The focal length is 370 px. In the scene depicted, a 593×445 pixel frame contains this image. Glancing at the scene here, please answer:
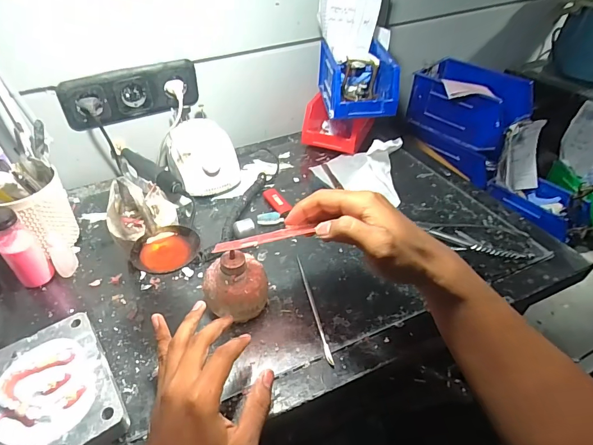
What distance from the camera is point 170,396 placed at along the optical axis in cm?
29.7

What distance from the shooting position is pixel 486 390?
353 millimetres

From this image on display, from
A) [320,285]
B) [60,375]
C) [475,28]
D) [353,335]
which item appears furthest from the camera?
[475,28]

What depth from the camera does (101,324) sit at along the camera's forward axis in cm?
42.3

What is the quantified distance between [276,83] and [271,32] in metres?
0.092

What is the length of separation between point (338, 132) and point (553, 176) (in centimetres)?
49.3

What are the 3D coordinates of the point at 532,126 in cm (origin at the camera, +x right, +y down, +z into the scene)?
(45.2, -18.7, 77.7)

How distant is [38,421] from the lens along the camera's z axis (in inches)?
12.16

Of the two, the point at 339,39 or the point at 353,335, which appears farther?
the point at 339,39

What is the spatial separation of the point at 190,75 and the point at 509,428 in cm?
62.8

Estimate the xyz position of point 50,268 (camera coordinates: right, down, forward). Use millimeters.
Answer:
(-323, 61, 459)

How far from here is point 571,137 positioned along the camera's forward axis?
830 mm

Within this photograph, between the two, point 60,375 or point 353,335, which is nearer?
point 60,375

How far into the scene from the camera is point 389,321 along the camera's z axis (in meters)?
0.449

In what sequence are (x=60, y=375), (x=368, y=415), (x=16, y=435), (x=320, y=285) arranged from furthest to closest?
(x=368, y=415), (x=320, y=285), (x=60, y=375), (x=16, y=435)

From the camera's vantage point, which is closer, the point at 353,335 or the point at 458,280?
the point at 458,280

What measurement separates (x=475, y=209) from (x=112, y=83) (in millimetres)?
600

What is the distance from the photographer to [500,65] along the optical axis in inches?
40.34

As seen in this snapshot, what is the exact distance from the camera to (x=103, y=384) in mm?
337

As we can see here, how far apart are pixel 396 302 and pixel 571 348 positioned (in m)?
0.374

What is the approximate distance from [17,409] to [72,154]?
16.43 inches

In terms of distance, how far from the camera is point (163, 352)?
0.339 metres

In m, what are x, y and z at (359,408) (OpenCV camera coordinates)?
(0.098, 0.296, 0.611)
